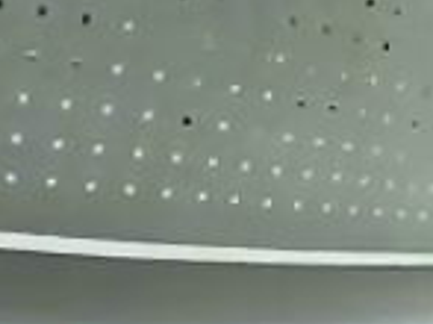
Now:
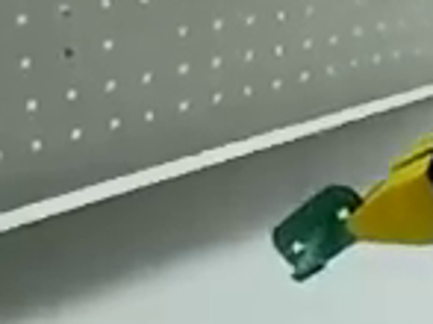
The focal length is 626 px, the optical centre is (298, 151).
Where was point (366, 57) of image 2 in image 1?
[414, 210]
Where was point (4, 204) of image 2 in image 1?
[42, 229]
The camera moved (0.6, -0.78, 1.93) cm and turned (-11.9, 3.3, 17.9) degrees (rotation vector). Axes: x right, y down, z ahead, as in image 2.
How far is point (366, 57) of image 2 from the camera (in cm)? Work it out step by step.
In image 1: (414, 210)
Lens distortion: small
Without the rotation = (414, 210) rotated by (11.9, -3.3, -17.9) degrees = (370, 49)
Shift in y = 49 - 57 = -8 px, too small to triangulate
Depth by eye ~ 49.8 cm
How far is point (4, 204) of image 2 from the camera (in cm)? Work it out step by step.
In image 1: (42, 229)
Lens distortion: too large to triangulate
Depth by eye ~ 34.8 cm
